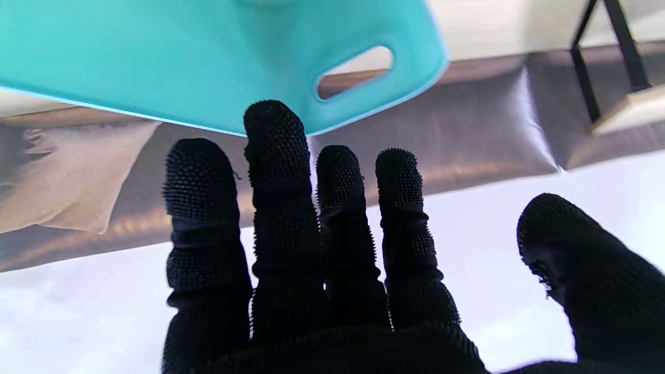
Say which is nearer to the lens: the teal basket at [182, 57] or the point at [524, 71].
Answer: the teal basket at [182, 57]
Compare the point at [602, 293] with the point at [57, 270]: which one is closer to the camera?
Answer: the point at [602, 293]
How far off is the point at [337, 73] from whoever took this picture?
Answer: 45.7 cm
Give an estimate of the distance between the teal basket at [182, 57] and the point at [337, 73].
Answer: 29.9 cm
